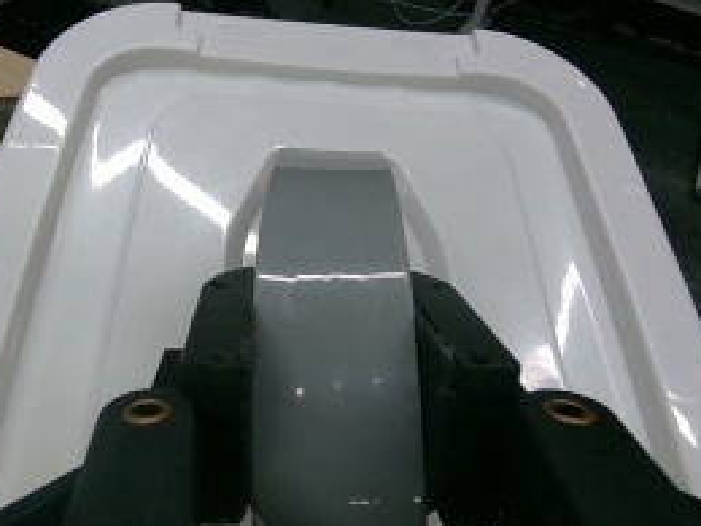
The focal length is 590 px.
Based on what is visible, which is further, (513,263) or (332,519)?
(513,263)

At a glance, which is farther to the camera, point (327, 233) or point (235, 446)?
point (327, 233)

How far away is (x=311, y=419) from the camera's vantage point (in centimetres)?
8.4

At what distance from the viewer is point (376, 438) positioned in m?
0.08

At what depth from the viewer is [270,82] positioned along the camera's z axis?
22.0 cm

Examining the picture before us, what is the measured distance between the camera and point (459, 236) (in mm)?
197

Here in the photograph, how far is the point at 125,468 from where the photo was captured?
0.06 meters

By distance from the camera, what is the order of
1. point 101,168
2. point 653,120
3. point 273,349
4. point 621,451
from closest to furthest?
point 621,451, point 273,349, point 101,168, point 653,120

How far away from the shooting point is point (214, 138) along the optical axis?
20.1 centimetres

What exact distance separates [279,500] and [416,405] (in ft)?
0.08

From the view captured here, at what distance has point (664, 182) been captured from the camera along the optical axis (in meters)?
1.63

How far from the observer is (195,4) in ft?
5.64

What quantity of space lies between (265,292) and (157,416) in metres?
0.03

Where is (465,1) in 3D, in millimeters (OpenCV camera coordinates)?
(367, -859, 2009)

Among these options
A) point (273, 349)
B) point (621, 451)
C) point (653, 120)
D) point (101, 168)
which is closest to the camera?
point (621, 451)

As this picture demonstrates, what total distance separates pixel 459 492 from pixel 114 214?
13.8 centimetres

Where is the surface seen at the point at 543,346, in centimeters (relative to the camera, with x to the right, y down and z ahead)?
(5.6, 2.5, 18.1)

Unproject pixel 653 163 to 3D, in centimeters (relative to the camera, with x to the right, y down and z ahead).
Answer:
(79.5, -26.4, 168.0)

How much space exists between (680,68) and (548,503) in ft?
7.57

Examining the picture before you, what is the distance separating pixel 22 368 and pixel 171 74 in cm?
12.3

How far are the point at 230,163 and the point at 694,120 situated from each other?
6.514ft

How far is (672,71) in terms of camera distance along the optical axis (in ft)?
6.61

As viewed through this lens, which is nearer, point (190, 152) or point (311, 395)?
point (311, 395)
